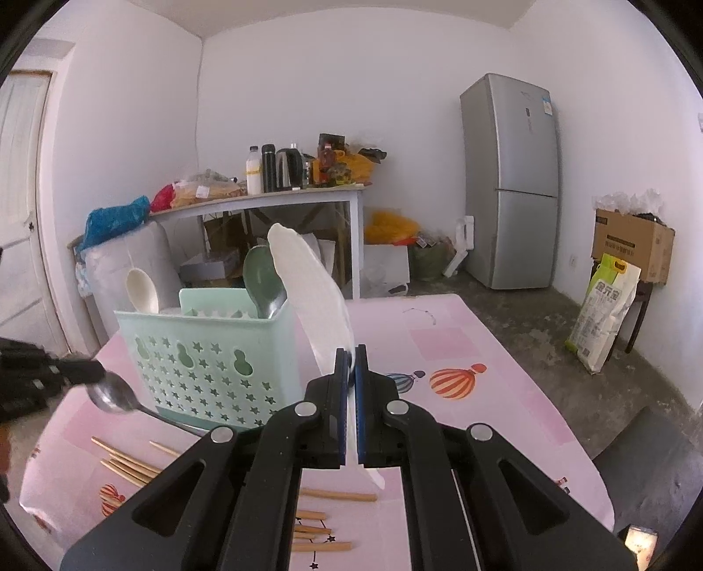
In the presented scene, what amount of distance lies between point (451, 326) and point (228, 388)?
0.379 meters

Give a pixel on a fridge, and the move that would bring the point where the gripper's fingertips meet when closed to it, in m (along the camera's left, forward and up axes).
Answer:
[509, 180], offset (-1.139, 1.437, 0.824)

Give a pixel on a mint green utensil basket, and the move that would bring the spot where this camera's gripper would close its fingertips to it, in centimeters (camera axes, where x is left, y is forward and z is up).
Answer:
(206, 359), offset (12.2, 7.3, -2.2)

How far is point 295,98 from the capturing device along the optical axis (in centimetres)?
198.8

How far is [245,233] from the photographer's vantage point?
223.9 centimetres

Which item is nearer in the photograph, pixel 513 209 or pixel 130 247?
pixel 130 247

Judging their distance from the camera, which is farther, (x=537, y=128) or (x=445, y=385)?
(x=537, y=128)

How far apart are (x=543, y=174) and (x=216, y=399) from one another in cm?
229.3

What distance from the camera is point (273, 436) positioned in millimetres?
63

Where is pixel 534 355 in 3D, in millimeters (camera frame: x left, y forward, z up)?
(-920, 1098, -317)

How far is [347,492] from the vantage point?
0.607 ft

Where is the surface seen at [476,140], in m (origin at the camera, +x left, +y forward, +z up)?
(-1.035, 1.779, 1.219)

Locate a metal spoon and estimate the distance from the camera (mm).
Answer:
[263, 281], 216 mm

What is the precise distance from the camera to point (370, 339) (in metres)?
0.431

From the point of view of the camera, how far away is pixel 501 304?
166.6 cm

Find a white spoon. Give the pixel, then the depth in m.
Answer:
[142, 289], 0.243 m

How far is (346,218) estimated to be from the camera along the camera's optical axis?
1.931m

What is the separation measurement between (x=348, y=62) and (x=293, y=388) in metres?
2.732

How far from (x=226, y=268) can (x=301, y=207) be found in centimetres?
88.2

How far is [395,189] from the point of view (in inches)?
87.07

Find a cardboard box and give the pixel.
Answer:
(633, 242)

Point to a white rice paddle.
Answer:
[314,289]
